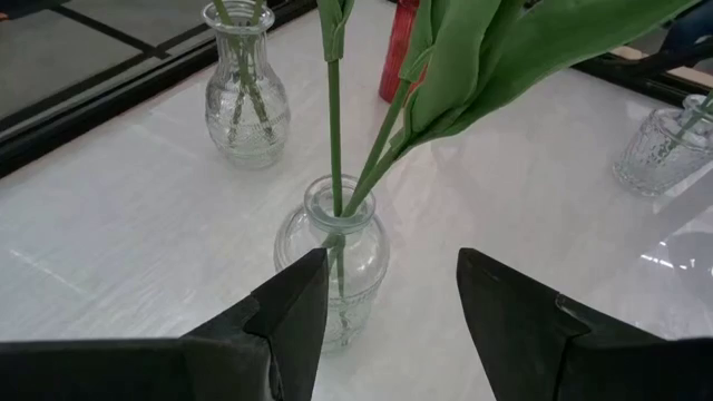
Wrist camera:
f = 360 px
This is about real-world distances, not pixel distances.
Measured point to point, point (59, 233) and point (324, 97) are 29.4 cm apart.
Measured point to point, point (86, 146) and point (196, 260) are 17.2 cm apart.
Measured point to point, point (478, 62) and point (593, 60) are 63.8 cm apart.
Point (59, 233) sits 27.3 cm from the camera.
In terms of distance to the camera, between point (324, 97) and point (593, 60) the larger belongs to point (593, 60).
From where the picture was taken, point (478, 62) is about 8.9 cm away.
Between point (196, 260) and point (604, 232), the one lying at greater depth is point (604, 232).
